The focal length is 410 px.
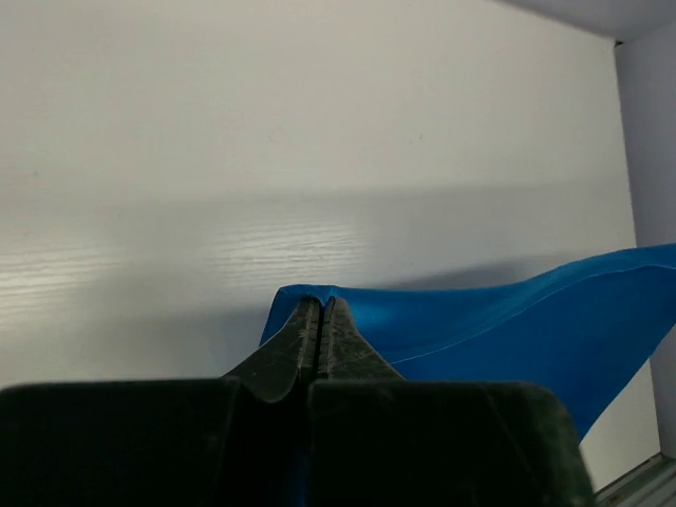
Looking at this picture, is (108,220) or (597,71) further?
(597,71)

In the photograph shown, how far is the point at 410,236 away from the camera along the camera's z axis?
460 mm

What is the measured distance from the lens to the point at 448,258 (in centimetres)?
48.5

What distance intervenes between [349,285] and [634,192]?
24.30 inches

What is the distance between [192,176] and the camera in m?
0.35

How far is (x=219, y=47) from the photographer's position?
0.37 meters

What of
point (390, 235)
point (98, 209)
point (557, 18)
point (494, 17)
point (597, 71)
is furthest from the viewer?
point (597, 71)

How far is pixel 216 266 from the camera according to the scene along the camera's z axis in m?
0.35

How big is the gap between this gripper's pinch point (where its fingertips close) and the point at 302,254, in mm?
248

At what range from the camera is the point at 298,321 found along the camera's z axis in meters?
0.12

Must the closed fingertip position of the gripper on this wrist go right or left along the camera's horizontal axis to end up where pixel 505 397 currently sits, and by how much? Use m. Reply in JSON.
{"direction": "right", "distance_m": 0.019}

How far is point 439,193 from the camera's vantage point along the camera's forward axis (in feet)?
1.59

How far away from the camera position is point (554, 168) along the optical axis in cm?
59.8

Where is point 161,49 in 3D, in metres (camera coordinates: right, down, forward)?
(-0.151, -0.176, 0.342)

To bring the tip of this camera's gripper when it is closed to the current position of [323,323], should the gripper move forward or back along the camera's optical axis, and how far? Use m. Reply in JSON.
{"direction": "back", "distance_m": 0.034}

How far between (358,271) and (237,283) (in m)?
0.13

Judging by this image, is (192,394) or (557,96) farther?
(557,96)

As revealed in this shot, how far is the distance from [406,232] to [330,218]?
3.73 inches

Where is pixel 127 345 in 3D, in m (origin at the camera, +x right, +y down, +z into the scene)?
(-0.165, 0.067, 0.317)

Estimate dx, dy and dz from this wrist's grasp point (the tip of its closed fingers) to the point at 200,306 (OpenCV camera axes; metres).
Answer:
(-0.112, 0.024, 0.196)

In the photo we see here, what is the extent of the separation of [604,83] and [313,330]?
2.594 ft

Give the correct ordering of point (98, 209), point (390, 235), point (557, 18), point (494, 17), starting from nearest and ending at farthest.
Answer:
point (98, 209), point (390, 235), point (494, 17), point (557, 18)

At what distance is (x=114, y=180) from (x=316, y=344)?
0.952 ft

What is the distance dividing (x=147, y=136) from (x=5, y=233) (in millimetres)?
122

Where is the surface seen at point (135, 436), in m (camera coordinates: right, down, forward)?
(-0.016, 0.014, 0.031)

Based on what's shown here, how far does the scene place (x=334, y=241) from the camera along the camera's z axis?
1.352 ft

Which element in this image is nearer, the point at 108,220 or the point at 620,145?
the point at 108,220
